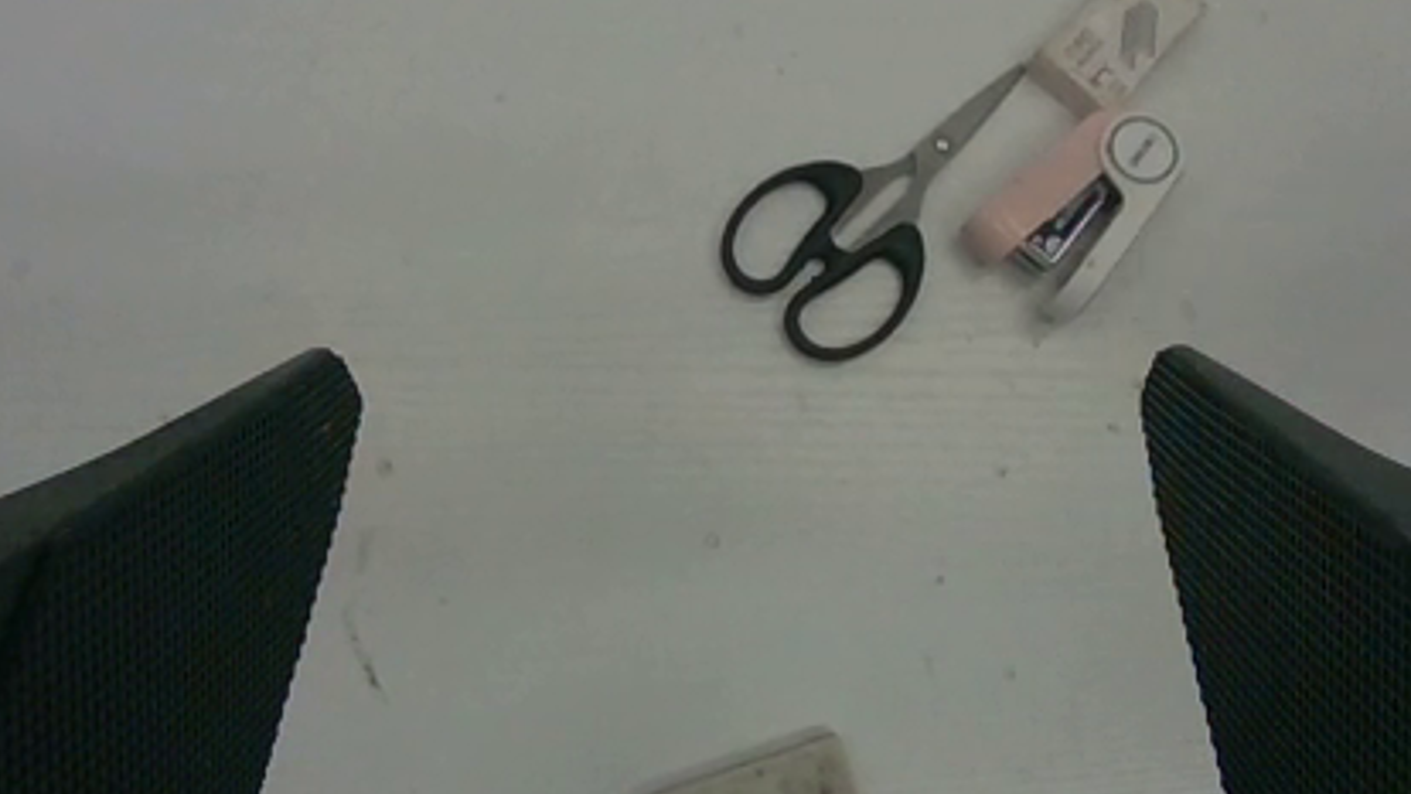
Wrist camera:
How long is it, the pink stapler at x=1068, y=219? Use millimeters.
59 mm
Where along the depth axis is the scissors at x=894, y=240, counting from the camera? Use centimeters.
39.7 cm
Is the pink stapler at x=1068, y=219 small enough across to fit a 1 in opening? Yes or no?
no
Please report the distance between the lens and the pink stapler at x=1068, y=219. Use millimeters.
390 mm
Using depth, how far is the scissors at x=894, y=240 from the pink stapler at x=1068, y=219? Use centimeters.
5.1 cm
